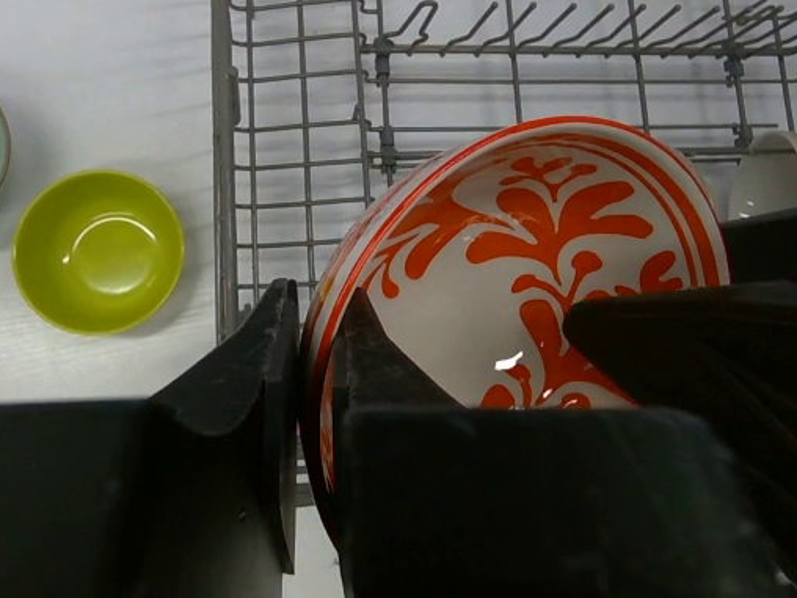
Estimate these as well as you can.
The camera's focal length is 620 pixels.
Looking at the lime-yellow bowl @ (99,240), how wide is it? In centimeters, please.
Roughly 11.1 cm.
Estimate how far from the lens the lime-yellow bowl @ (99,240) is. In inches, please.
That's 18.0 in.
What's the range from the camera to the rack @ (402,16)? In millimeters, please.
Estimated at 511 mm.
